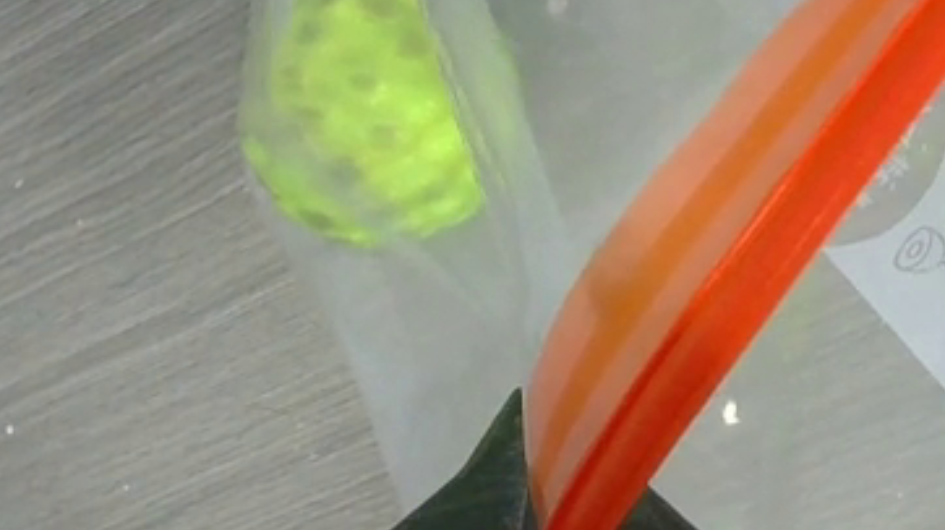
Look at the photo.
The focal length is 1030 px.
Input: How far in front of the tool tip does the bumpy lime-green ball sit along the tool axis, ignoring sideways offset?
A) 0.075 meters
B) 0.147 meters
Output: B) 0.147 meters
Input: Which way to the bumpy lime-green ball from the tool tip, left or right?
A) right
B) left
Output: B) left
